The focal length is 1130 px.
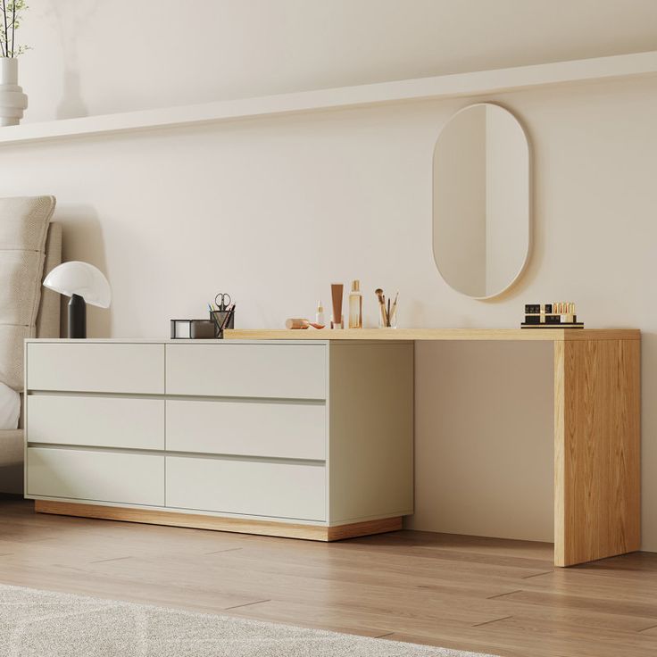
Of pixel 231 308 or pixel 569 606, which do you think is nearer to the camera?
pixel 569 606

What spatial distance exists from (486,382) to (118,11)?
2.44 metres

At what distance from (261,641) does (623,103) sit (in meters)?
2.30

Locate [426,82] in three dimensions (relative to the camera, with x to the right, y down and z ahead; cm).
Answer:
(36, -91, 417)

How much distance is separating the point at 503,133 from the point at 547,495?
4.28ft

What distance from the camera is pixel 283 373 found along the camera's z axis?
4.00 m

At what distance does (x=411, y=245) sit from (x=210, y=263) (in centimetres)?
95

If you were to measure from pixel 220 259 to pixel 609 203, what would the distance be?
1.66m

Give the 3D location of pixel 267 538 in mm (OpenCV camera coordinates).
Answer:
(-217, 745, 4012)

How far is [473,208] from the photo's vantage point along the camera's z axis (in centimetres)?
414

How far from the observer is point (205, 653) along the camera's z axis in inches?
95.1

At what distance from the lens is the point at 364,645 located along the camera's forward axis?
8.14 ft

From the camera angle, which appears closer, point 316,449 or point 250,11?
point 316,449

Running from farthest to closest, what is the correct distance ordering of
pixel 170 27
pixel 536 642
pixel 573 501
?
pixel 170 27
pixel 573 501
pixel 536 642

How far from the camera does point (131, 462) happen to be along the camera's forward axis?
4336 mm

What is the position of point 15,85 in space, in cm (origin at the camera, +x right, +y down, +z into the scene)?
(-145, -113, 526)

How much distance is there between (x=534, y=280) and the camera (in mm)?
4031

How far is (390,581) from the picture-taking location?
326 cm

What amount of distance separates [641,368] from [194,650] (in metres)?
2.01

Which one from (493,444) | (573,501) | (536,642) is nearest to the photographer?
(536,642)

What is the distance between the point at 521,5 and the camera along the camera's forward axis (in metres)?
4.09

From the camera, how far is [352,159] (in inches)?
174

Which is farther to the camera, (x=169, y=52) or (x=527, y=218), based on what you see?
(x=169, y=52)
